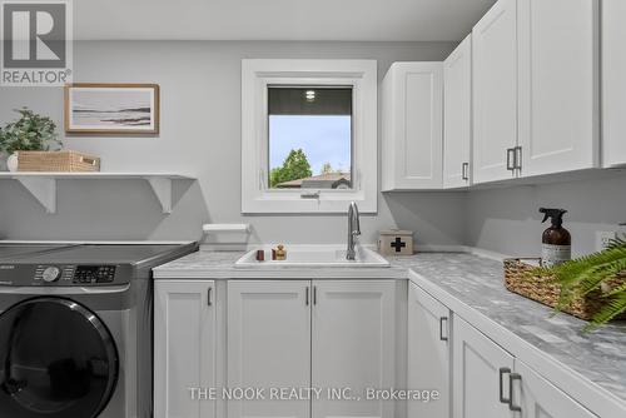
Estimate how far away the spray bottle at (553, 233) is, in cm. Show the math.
Edge pixels: (554, 207), (556, 265)
Actual size ≈ 18.9 cm
Size in the image = √((556 − 554)² + (265 − 207)²) = 58 px
Focal length ≈ 380 px
Distance from the camera = focal length × actual size / size in the image = 380 × 18.9 / 58 = 123.8 cm
